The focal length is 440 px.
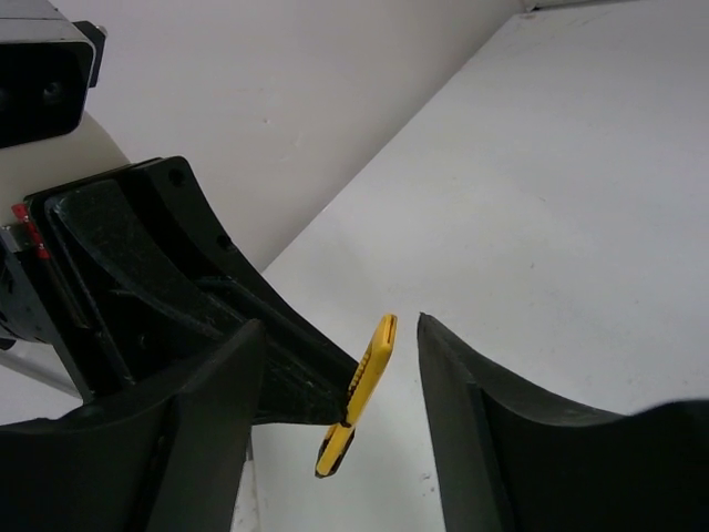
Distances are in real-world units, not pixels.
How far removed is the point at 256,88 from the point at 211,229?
2.000ft

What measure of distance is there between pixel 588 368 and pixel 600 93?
1.036 ft

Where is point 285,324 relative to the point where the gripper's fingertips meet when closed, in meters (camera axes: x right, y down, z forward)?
(-0.023, 0.002, 0.022)

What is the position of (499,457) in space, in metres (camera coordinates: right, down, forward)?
(0.021, 0.028, 0.064)

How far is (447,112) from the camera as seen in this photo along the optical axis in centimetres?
68.3

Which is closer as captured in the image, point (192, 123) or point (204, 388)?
point (204, 388)

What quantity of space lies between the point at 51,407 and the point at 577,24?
3.227ft

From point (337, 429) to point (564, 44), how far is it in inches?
23.70

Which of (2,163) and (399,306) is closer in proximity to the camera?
(2,163)

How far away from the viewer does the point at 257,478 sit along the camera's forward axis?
1.562 feet

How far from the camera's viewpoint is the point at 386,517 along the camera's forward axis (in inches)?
13.36

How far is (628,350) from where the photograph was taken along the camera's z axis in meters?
0.289

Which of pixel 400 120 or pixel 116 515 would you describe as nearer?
pixel 116 515

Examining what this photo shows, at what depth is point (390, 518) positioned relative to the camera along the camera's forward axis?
33.7 centimetres

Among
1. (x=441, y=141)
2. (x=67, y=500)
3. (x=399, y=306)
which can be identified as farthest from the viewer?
(x=441, y=141)

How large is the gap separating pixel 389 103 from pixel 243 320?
0.697m

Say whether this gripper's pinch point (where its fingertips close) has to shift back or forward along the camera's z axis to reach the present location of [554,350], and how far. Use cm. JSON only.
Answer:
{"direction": "forward", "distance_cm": 17.7}

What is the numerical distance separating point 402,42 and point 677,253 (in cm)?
59.4

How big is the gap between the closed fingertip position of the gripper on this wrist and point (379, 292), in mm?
378

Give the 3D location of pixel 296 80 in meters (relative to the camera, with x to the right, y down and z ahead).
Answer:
(-0.100, -0.313, 0.724)

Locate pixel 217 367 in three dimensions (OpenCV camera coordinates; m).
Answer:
(-0.031, 0.022, 0.099)

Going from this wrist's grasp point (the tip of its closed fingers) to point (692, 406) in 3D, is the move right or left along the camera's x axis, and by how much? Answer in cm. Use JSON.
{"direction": "right", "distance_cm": 3.1}

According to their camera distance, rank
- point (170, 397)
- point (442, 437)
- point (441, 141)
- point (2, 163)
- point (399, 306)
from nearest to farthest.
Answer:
point (170, 397) → point (442, 437) → point (2, 163) → point (399, 306) → point (441, 141)

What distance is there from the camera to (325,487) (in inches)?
15.80

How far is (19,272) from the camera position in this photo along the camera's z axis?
153mm

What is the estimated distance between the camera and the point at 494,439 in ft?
0.219

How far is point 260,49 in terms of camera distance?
692 mm
